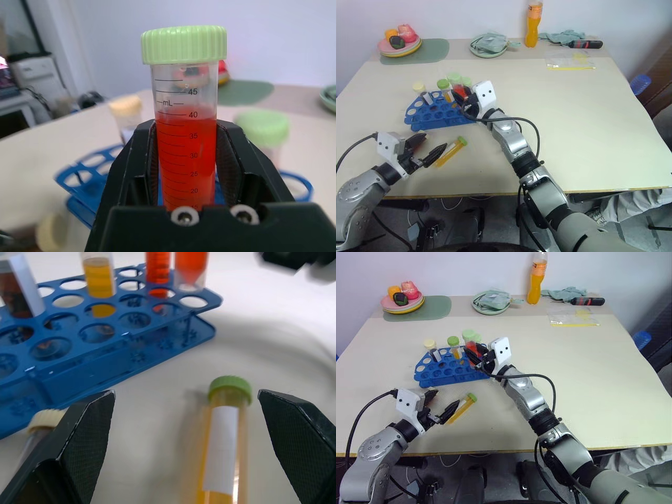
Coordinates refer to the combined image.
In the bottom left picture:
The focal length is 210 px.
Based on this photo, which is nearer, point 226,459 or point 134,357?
point 226,459

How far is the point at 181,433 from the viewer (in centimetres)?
15.9

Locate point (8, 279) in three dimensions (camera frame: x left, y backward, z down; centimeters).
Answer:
(11.8, -15.2, -7.4)

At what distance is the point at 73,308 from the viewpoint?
188mm

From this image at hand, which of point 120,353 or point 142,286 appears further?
point 142,286

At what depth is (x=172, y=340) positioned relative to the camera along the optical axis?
0.23 m

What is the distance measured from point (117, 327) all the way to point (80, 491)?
0.13 m

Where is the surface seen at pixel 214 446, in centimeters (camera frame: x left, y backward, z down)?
(-2.9, -12.9, 4.2)

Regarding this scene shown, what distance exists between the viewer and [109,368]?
178mm

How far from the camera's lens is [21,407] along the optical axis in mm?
156

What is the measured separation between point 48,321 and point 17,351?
0.05m

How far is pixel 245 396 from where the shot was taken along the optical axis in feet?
0.51

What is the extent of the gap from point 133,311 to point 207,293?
0.285 feet

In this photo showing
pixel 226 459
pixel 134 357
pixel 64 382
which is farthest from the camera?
pixel 134 357

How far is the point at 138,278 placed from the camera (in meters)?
0.24

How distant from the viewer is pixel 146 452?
0.15 metres

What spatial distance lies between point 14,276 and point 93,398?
0.454ft
